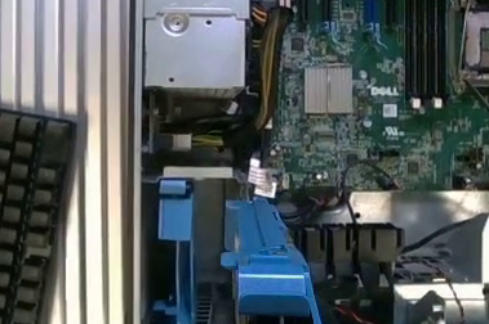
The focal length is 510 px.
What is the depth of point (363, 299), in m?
0.39
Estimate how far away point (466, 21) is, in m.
0.48
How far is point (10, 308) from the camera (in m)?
0.44
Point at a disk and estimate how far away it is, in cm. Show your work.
Pixel: (270, 288)
Opposite edges: (236, 316), (317, 308)
Span in pixels = √((317 − 236)² + (316 − 308)²) = 81 px
Actual span ≈ 1.8 cm
Depth = focal length × actual span ÷ span in pixels = 510 × 1.8 ÷ 81 = 11.3 cm
